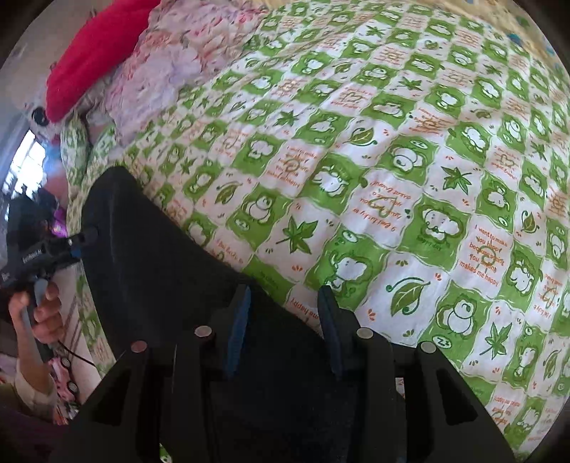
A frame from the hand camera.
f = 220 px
Find the depth of point 376,261. I need it in inches.

Approximately 4.9in.

Find the depth of point 312,203. I need it in inches.

Approximately 6.0in.

Find the depth of point 276,82. I need it in inches.

Approximately 8.6in.

